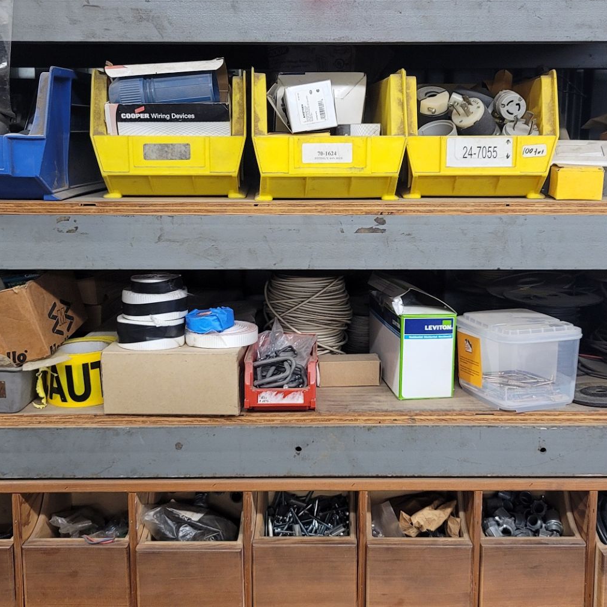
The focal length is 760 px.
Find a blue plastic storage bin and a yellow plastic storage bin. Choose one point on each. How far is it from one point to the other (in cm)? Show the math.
Blue plastic storage bin: at (3, 154), depth ~ 96.9 cm
Yellow plastic storage bin: at (340, 151), depth ~ 100.2 cm
Gap in the image plane ~ 43.1 cm
Depth gap = 100.2 - 96.9 = 3.3 cm
Straight-line distance = sqrt(gap in the image plane**2 + depth gap**2) = sqrt(43.1**2 + 3.3**2) = 43.2 cm
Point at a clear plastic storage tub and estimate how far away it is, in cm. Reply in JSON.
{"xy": [517, 358], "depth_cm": 111.2}
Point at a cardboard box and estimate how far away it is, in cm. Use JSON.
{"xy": [0, 320], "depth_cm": 105.7}
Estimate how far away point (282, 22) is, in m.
0.974
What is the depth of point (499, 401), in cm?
107.9
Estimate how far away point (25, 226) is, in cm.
100.2
